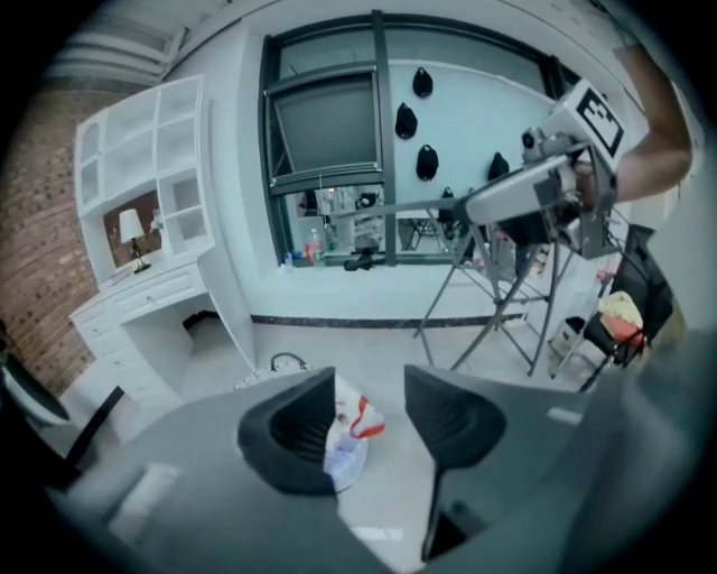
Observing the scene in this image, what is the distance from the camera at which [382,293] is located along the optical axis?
1.079m

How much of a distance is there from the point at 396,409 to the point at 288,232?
1523 mm

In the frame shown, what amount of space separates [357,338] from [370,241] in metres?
0.803

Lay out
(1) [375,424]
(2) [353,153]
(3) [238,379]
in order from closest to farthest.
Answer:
(1) [375,424] < (3) [238,379] < (2) [353,153]

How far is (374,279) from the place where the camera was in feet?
3.789

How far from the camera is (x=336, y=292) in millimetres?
1108

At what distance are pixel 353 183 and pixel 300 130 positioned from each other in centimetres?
70.0

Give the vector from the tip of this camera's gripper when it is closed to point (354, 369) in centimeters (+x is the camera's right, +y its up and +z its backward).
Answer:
(-7.1, -44.2, -82.0)

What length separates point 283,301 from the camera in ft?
3.913

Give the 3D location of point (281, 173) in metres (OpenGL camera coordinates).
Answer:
(-0.682, 0.909, -1.161)

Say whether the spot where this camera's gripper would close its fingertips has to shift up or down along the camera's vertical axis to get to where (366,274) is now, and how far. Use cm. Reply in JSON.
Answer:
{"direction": "up", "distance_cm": 12.9}

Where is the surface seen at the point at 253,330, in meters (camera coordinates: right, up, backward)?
(-0.925, -0.379, -1.239)

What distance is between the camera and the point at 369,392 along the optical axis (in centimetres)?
79.4

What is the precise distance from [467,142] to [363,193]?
867 millimetres

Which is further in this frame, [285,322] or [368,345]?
[285,322]

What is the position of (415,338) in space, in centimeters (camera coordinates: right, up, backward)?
(34.3, -37.0, -112.4)

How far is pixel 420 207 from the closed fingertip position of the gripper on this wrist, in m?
0.357

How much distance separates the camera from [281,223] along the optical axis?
1.300 m

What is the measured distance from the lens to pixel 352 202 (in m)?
1.298

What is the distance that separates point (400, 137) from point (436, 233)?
0.777 meters

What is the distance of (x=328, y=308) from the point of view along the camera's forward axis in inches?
46.33

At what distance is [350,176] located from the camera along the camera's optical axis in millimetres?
1029

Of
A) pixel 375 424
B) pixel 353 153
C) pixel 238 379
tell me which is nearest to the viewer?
pixel 375 424

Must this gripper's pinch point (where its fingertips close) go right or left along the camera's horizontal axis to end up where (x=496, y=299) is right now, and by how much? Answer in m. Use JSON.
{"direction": "right", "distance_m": 0.450}

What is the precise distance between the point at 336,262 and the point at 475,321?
116.6cm

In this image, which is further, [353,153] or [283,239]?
[283,239]
